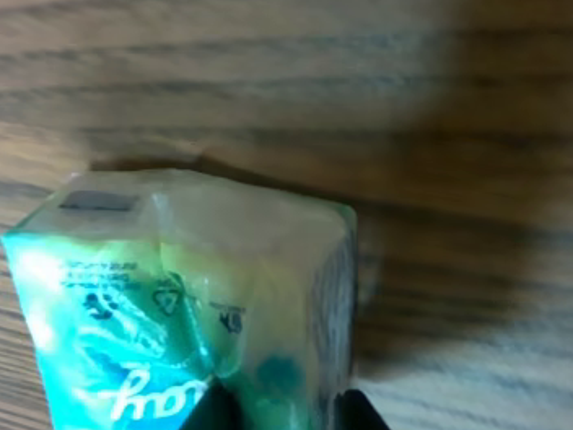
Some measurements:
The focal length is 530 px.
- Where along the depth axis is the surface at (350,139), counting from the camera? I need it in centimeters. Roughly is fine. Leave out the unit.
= 8
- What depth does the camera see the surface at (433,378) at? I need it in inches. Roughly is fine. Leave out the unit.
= 4
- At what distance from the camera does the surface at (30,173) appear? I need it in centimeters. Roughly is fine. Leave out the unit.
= 11
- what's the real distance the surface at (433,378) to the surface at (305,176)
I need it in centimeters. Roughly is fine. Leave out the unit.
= 5
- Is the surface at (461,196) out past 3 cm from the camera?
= yes
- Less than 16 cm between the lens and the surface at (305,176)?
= yes
